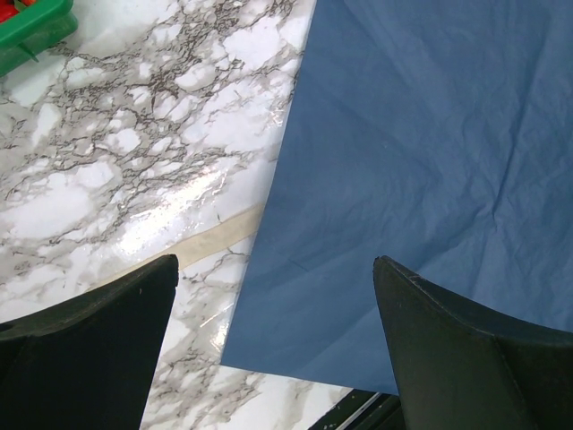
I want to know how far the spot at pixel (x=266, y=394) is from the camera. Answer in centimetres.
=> Estimated at 38.0 cm.
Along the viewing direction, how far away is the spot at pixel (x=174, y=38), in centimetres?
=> I'd estimate 33.6 cm.
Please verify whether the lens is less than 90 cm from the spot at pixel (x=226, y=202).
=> yes
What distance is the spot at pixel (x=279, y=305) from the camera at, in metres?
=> About 0.361 m.
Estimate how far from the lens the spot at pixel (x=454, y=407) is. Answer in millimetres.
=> The camera is 79 mm from the spot at pixel (x=454, y=407).
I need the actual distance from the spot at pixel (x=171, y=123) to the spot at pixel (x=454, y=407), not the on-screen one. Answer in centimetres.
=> Somewhere around 33.3 cm.
